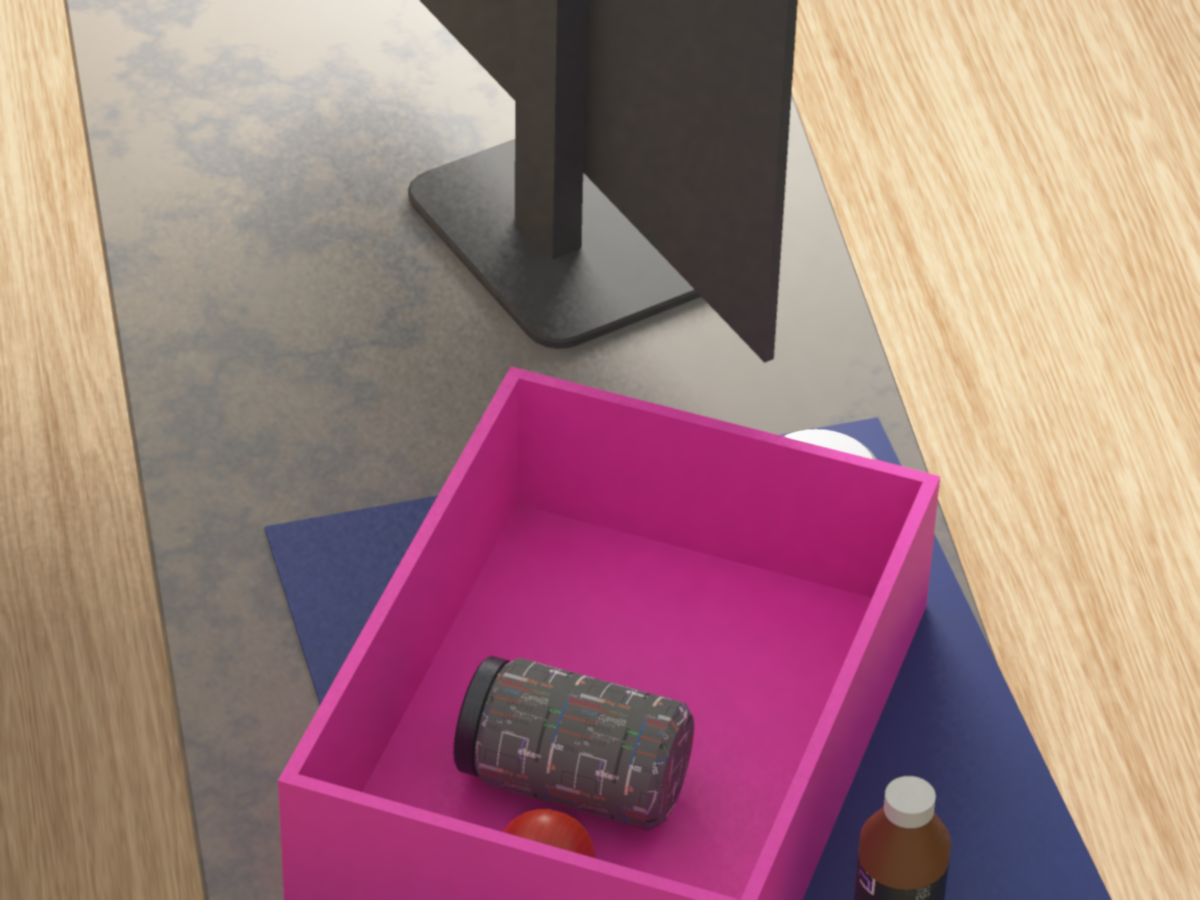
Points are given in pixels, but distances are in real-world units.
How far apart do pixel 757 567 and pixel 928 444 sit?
53.94 inches

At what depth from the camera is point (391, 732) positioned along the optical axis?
104.16 inches

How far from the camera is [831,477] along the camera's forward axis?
2.691m

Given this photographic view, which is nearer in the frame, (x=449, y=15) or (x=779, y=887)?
(x=779, y=887)

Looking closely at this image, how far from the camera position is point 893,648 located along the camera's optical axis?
8.728 feet

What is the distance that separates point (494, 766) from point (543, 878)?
14.9 cm

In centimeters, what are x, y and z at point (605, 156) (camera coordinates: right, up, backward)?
(0.4, 21.0, -291.7)

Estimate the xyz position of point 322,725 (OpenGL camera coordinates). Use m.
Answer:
(-0.170, -0.168, -2.496)

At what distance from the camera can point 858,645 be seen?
2555 millimetres

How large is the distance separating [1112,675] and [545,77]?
1.223m

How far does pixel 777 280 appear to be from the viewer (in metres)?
2.766

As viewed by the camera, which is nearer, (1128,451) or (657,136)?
(657,136)

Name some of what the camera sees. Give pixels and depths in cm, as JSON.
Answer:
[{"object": "monitor", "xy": [624, 162], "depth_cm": 289.3}, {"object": "jar", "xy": [574, 741], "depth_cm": 255.0}]

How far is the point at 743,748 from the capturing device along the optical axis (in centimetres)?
264.8

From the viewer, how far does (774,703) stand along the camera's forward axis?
8.786 feet

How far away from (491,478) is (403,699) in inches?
6.70

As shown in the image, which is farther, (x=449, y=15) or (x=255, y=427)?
(x=449, y=15)

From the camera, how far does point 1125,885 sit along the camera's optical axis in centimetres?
369.6
